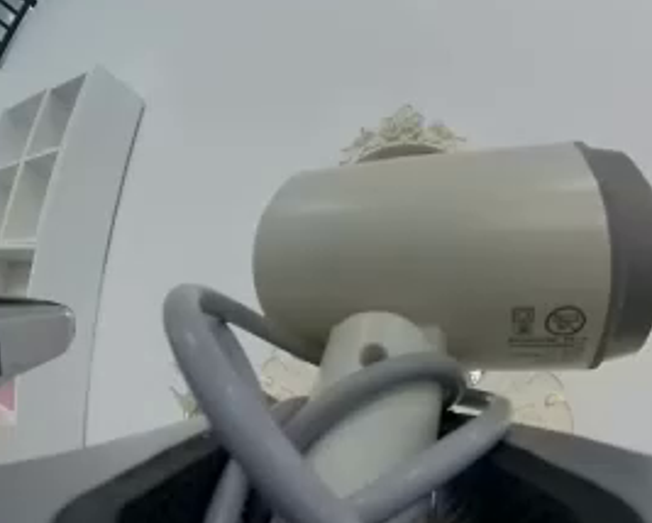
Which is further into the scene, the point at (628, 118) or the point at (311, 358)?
The point at (628, 118).
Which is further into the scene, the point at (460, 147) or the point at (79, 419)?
The point at (79, 419).
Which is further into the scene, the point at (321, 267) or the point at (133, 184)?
The point at (133, 184).
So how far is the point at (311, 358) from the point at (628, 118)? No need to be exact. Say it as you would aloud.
Ninety-five centimetres.
